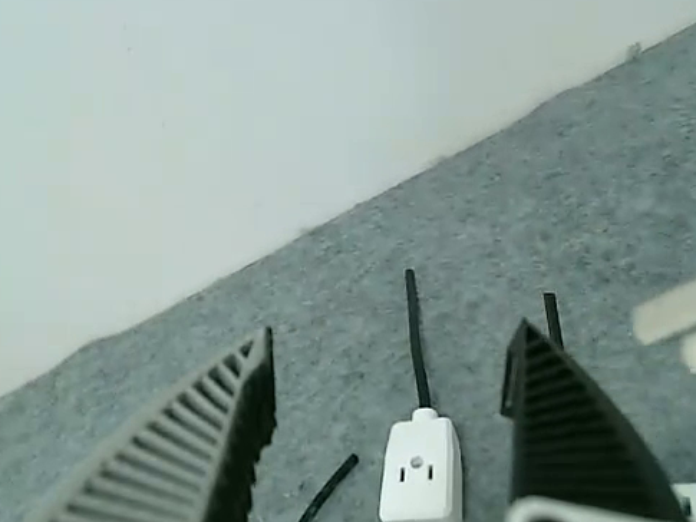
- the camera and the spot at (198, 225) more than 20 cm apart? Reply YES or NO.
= YES.
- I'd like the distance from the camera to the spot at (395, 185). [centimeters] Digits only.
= 51.7
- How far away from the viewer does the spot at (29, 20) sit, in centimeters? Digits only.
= 39.0
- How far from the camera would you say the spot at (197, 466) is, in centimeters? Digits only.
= 8.9
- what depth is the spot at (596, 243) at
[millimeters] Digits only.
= 368
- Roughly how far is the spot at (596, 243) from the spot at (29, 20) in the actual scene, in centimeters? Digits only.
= 36.3
